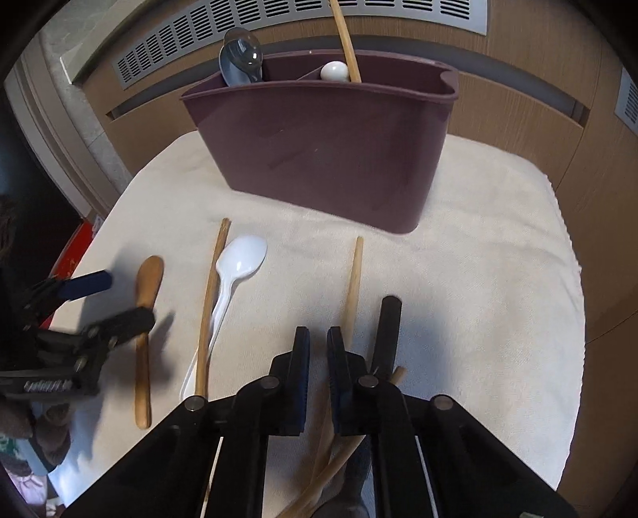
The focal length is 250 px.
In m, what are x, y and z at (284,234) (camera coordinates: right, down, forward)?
(-0.024, -0.027, 0.177)

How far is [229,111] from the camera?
12.6cm

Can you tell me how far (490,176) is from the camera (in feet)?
0.585

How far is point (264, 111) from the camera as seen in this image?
118 mm

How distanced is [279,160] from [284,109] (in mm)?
43

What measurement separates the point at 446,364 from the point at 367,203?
10.9cm

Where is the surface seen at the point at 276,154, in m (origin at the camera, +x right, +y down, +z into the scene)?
(-0.027, -0.077, 0.147)

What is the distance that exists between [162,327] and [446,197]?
9.58 inches

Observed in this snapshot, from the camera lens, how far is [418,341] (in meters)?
0.124

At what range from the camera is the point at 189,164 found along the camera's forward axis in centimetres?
26.4

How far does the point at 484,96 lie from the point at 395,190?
7.80 inches

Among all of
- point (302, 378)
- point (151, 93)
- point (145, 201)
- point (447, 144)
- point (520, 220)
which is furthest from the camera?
point (151, 93)

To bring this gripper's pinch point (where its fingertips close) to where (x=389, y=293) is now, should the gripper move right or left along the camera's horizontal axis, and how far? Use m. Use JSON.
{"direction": "right", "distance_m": 0.042}

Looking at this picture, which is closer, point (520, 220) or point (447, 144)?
point (520, 220)

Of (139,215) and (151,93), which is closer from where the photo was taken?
(139,215)

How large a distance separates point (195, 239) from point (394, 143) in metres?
0.168

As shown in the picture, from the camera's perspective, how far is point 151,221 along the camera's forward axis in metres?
0.216

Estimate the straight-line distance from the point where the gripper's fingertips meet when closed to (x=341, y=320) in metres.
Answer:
0.017

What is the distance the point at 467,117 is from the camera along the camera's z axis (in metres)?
0.198

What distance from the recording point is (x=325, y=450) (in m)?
0.100

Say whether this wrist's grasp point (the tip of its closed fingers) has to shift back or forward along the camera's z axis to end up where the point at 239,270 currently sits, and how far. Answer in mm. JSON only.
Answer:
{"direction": "forward", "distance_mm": 26}

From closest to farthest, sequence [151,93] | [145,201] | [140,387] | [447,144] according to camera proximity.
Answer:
1. [140,387]
2. [447,144]
3. [145,201]
4. [151,93]

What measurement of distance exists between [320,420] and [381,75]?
21.9 centimetres

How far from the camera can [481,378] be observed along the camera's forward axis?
0.103 metres

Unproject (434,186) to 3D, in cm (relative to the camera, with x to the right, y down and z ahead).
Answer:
(9.9, -7.2, 18.4)

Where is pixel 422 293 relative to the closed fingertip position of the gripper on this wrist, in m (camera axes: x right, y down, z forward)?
(0.062, -0.023, 0.009)
